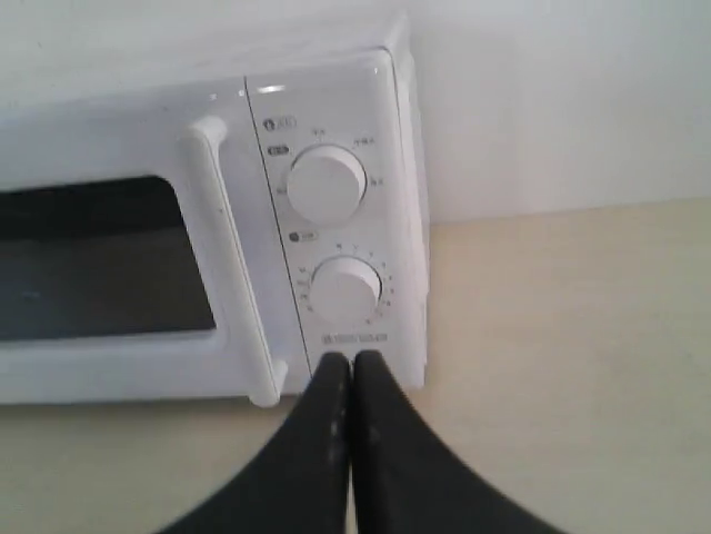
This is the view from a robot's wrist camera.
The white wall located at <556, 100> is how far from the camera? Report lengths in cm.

It's about 59.9 cm away.

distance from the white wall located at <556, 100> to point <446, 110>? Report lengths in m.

They're about 0.117 m apart.

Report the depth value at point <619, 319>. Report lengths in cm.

46.1 cm or so.

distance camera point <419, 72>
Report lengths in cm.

Estimated at 60.1 cm.

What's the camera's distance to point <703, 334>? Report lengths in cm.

Estimated at 42.7 cm.

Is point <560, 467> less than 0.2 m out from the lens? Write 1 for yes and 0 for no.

0

